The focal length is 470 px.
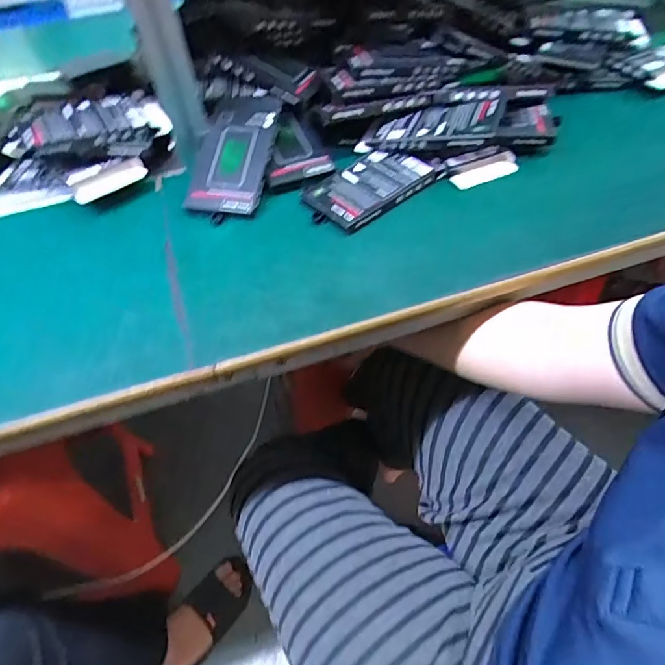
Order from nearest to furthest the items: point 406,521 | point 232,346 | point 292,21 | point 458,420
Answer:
point 232,346
point 458,420
point 292,21
point 406,521

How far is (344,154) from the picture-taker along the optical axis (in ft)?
1.83

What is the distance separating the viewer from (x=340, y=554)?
46.8cm

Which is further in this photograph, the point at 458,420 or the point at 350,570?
the point at 458,420

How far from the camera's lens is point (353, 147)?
57.0 cm

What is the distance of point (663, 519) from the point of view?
0.25m

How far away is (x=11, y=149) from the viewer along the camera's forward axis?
51.0 centimetres

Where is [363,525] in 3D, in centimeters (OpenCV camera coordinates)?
(3.3, 20.5, 50.4)

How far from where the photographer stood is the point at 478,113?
51.0 centimetres

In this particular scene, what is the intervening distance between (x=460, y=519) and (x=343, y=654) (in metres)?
0.18

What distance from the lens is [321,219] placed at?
487 millimetres

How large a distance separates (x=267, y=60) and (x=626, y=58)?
0.46 meters

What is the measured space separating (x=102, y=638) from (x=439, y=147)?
751 mm

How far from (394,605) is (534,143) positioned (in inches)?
19.41

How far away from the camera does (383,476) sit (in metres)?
0.94

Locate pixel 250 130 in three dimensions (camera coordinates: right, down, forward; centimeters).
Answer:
(-9.1, -22.5, 52.8)

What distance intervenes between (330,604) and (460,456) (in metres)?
0.20

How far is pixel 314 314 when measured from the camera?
410 millimetres

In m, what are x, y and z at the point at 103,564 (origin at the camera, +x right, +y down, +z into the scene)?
(-0.365, 0.369, 0.756)

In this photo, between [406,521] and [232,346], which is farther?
[406,521]

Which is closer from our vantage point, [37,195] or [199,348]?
[199,348]

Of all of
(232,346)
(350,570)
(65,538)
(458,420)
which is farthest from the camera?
(65,538)

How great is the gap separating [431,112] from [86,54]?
606 millimetres
